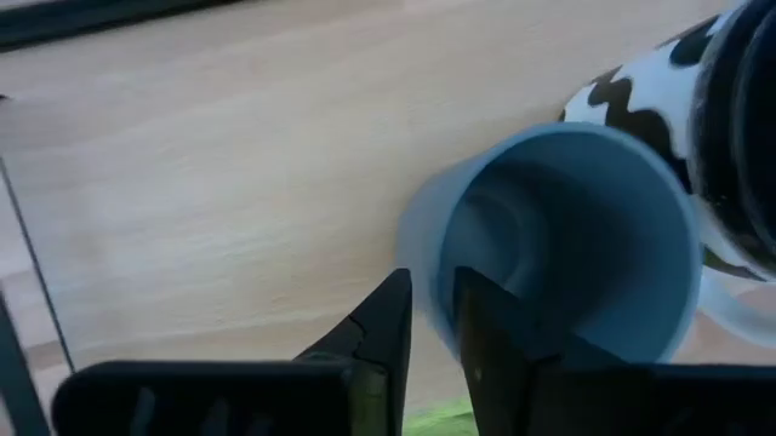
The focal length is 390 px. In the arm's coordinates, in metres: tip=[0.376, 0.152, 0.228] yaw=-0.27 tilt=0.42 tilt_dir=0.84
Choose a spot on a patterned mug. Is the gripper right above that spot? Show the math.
Patterned mug: at (680, 97)
Where the gripper would land: (377, 264)
Offset right in the picture ≈ 0.094 m
Offset up in the picture ≈ 0.063 m
Picture right, in the arm's axes = (cos(yaw), sin(yaw)) = (cos(-0.27), sin(-0.27)) = (0.964, -0.267)
Picture up, in the arm's axes = (-sin(yaw), cos(yaw)) = (0.267, 0.964)
Move = offset right · picture right + offset up · picture up = 0.094 · (0.964, -0.267) + 0.063 · (0.267, 0.964) = (0.107, 0.036) m
New position = tip + move = (0.376, 0.152) + (0.107, 0.036) = (0.483, 0.188) m
Length of the move = √(0.107² + 0.036²) = 0.113 m
Lined up (within 0.02 m)? 0.113 ≥ 0.02, so no
